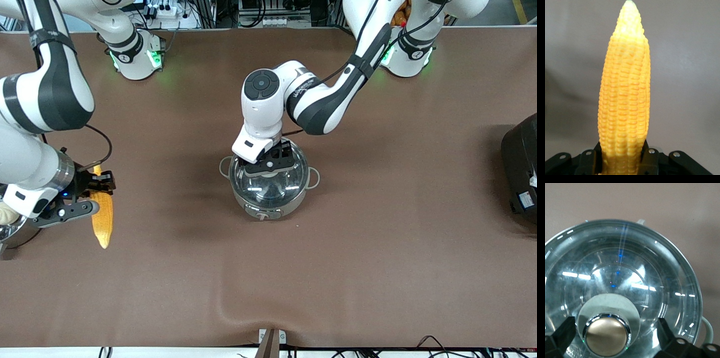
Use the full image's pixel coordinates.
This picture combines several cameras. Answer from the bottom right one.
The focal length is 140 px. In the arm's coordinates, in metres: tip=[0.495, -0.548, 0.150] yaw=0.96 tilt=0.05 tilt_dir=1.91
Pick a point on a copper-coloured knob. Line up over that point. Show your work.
Copper-coloured knob: at (607, 338)
Where the gripper would land: (616, 325)
Offset right in the picture ≈ -0.008 m
Offset up in the picture ≈ 0.002 m
Picture right, in the arm's axes = (cos(yaw), sin(yaw)) = (cos(0.96), sin(0.96)) = (0.574, 0.819)
Picture up, in the arm's axes = (-sin(yaw), cos(yaw)) = (-0.819, 0.574)
Move = offset right × picture right + offset up × picture up = -0.008 × (0.574, 0.819) + 0.002 × (-0.819, 0.574) = (-0.006, -0.005) m
Target = tip + move = (0.495, -0.548) + (-0.006, -0.005) = (0.489, -0.553) m
Length of the move = √((-0.006)² + (-0.005)²) = 0.008 m
Lined up before moving (within 0.02 m)? 0.008 < 0.02, so yes
